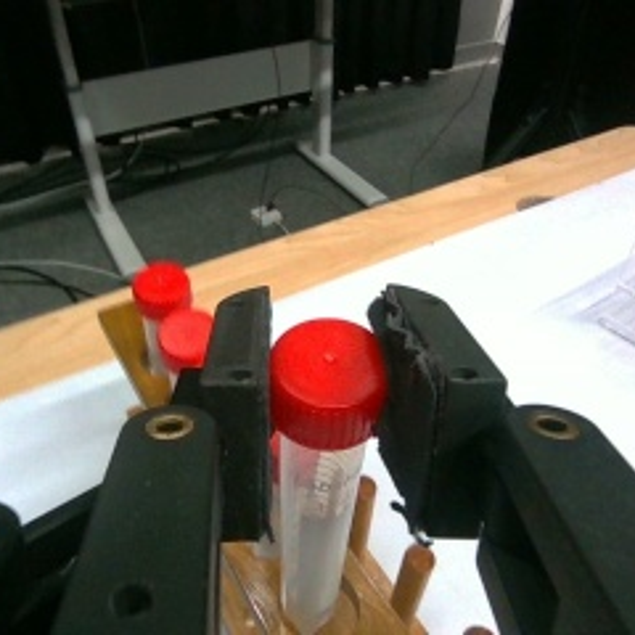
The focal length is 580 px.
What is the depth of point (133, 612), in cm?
4.9
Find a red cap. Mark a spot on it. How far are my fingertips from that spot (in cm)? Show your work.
Where the fingertips would meet: at (321, 356), depth ≈ 11.4 cm
Red cap: at (324, 363), depth ≈ 9.1 cm
Ahead = object depth - fingertip depth = 9.1 - 11.4 = -2.3 cm
Right of the fingertips ≈ -0.1 cm
Down from the fingertips ≈ 0.0 cm
Total distance = sqrt(ahead^2 + right^2 + down^2) = sqrt((-2.3)^2 + (-0.1)^2 + 0.0^2) = 2.3 cm
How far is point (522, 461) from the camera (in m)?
0.06
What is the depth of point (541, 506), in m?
0.06
